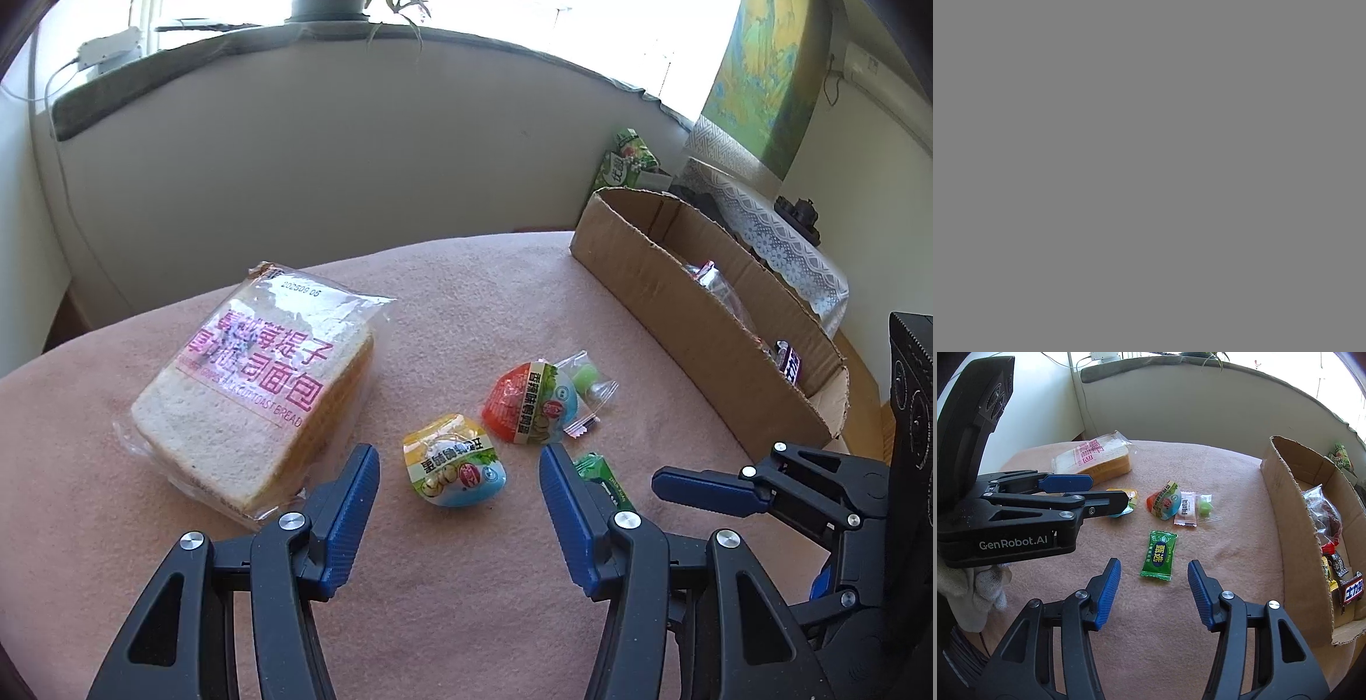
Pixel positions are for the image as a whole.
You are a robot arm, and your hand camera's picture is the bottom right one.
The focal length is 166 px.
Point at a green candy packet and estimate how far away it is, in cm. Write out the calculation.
Pixel: (1159, 556)
Edges: (1147, 552), (1173, 557)
Span in pixels = √((1173 - 1147)² + (557 - 552)²) = 26 px
Actual span ≈ 2.2 cm
Distance from the camera = focal length × actual span / span in pixels = 166 × 2.2 / 26 = 14.0 cm
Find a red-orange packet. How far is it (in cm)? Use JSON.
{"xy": [1164, 503], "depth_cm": 15.9}
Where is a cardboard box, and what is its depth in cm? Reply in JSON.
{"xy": [1294, 523], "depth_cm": 10.9}
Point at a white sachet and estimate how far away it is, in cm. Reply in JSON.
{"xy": [1186, 510], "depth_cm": 16.6}
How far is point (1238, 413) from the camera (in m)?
0.45
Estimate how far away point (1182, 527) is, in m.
0.16
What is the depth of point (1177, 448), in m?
0.25
